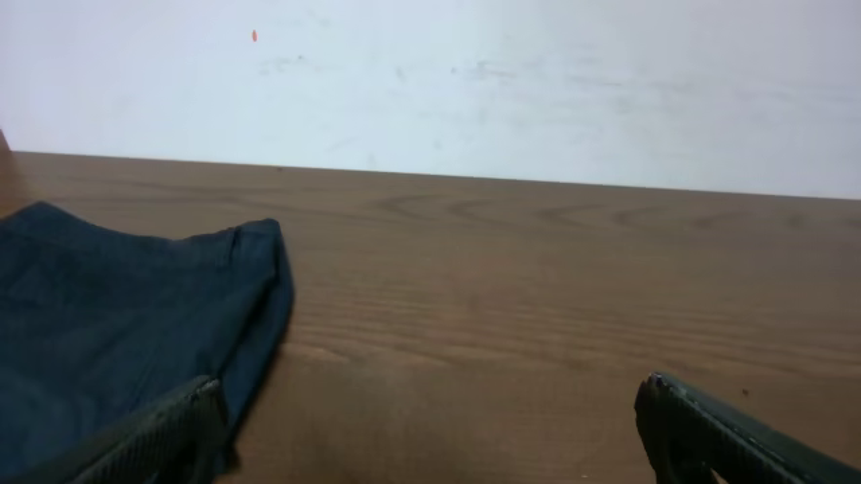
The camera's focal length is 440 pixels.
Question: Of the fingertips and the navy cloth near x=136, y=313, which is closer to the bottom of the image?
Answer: the fingertips

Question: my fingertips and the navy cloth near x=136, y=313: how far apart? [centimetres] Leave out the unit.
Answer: 27.5

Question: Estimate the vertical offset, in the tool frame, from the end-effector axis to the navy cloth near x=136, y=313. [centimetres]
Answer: down 9.6

